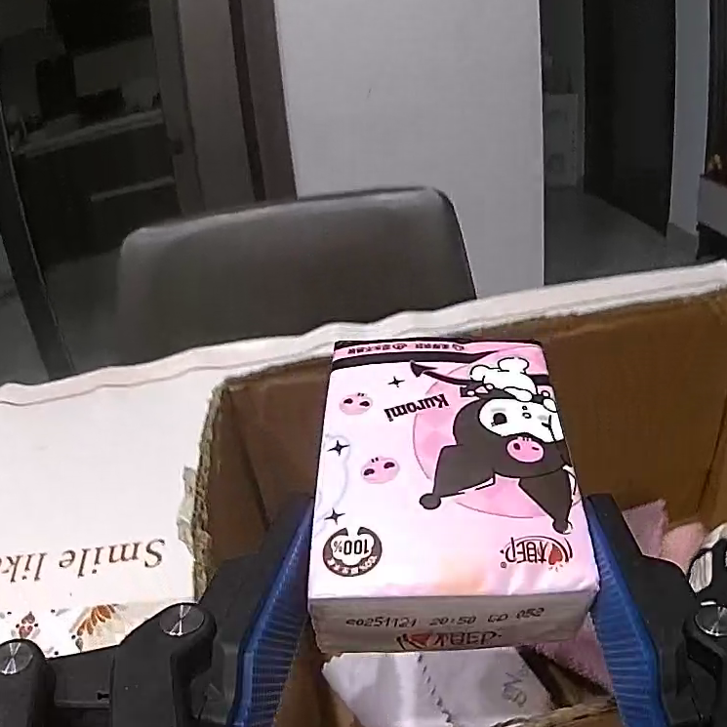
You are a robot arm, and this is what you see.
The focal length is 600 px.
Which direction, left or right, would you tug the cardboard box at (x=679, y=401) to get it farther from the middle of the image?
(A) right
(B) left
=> A
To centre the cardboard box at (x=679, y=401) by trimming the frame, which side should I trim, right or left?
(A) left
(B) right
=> A
